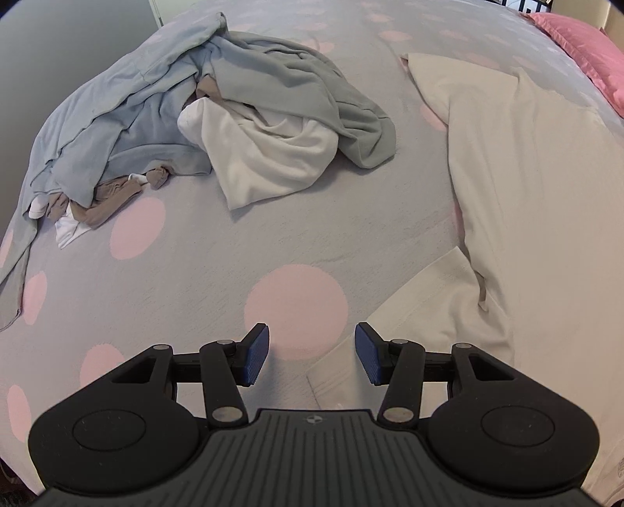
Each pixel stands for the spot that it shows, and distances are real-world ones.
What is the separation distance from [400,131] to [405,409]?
284mm

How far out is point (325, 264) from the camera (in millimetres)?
215

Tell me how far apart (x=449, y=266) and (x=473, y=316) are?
0.04 meters

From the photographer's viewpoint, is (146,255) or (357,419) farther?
(146,255)

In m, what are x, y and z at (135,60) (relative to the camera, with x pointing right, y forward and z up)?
(-0.188, 0.207, 0.211)

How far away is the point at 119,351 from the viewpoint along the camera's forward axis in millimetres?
194

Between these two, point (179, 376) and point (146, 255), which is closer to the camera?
point (179, 376)

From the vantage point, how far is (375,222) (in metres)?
0.23

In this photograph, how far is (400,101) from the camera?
1.002ft

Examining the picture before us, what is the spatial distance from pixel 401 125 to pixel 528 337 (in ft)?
0.79

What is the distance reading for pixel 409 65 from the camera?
35.5 centimetres

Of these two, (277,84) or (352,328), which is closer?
(352,328)

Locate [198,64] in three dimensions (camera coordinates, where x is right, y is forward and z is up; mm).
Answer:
(-114, 220, 192)

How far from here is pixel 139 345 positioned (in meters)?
0.20

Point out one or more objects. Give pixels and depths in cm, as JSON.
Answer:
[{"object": "cream garment", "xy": [526, 203], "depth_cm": 22.9}]

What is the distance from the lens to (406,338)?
18.2cm

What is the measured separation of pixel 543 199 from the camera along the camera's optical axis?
231mm

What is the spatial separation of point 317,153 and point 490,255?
0.522ft
